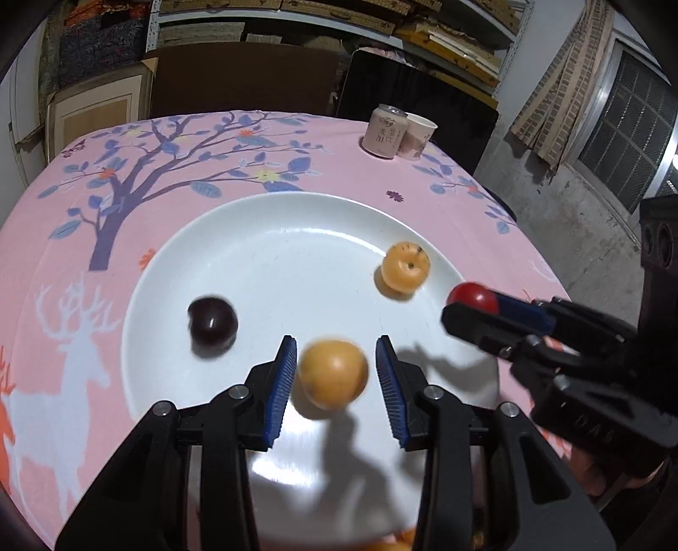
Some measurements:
<question>What depth would a depth sensor at the camera report for point 370,109 in mm?</question>
<answer>Somewhere near 1033 millimetres.</answer>
<question>Is point 507,367 more than 300 millimetres from where the picture was taken?</question>
<answer>No</answer>
<question>Point 137,364 is how far from the camera in mm?</question>
<answer>Depth: 106 millimetres.</answer>
<question>How far into the scene is point 395,499, counting from the camera in mm?</question>
<answer>Point 395,499 sits about 113 millimetres away.</answer>
<question>Which lies at a shorter distance from the camera: point 249,298 or point 159,286?</question>
<answer>Point 159,286 is closest.</answer>
<question>Any idea how far point 159,286 is from point 395,499 in mm?</question>
<answer>My estimate is 199 millimetres.</answer>
